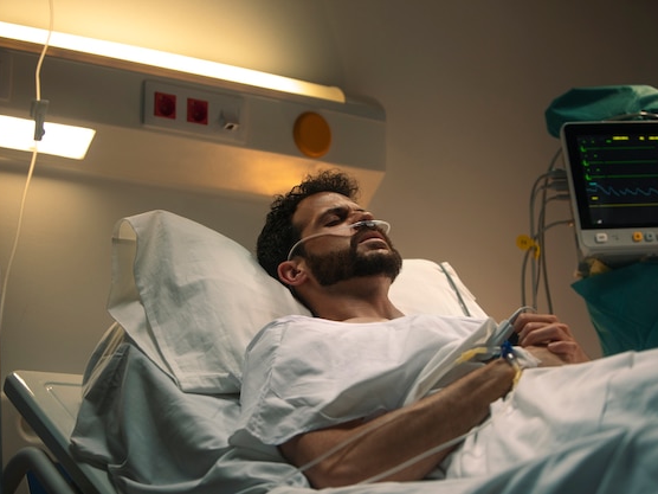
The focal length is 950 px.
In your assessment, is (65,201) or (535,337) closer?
(535,337)

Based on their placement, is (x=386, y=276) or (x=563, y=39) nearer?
(x=386, y=276)

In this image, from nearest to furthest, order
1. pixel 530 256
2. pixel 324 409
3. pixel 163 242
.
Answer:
pixel 324 409
pixel 163 242
pixel 530 256

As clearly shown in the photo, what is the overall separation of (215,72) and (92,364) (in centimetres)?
94

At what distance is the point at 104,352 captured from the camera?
6.16 feet

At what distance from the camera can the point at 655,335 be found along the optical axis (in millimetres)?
2116

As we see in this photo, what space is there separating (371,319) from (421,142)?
39.2 inches

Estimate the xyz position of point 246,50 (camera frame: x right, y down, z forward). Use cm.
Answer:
(-23, -54, 263)

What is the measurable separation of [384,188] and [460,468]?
1531 mm

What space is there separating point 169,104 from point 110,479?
1074 mm

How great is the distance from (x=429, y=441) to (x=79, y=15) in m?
1.56

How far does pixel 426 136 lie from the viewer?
291cm

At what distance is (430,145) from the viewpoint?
9.53 ft

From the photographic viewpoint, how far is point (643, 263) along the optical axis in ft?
7.28

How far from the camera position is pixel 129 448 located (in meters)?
1.57

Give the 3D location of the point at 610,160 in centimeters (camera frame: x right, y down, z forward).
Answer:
(67, -21, 227)

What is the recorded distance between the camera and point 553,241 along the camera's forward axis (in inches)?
121

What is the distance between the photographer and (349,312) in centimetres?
210

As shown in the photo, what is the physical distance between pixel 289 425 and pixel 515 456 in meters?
0.36

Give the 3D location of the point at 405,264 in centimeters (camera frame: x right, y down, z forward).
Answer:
(20, 5, 244)

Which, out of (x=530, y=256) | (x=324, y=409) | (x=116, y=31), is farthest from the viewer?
(x=530, y=256)

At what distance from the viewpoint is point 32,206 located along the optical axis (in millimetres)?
2279

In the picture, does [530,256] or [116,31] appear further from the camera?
[530,256]
